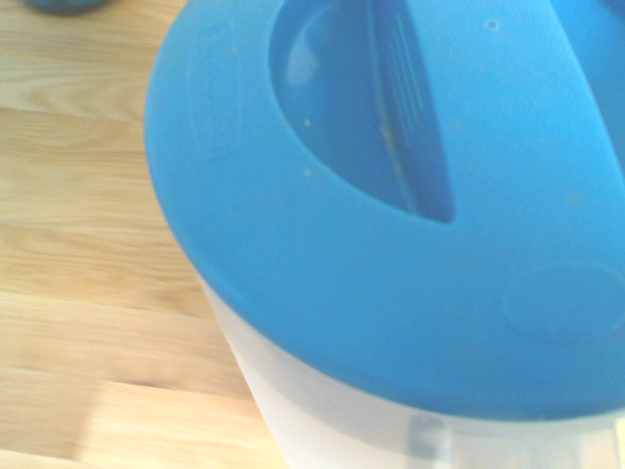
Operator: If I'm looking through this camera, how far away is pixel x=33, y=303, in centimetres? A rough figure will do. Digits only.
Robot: 43
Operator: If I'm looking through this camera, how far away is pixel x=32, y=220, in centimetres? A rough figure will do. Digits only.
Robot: 46
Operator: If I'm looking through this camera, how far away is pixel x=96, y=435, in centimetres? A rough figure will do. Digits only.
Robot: 39
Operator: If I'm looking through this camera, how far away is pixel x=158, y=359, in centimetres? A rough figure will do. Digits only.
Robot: 41
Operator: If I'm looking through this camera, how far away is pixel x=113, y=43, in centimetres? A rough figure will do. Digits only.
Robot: 53
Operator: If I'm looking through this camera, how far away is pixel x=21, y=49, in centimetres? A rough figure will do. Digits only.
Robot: 54
